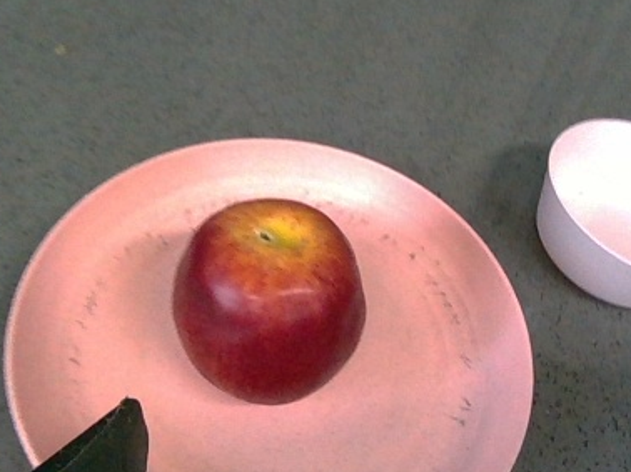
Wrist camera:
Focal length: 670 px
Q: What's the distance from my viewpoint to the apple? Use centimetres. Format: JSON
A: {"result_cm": 23.8}
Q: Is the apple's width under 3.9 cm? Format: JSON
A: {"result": false}
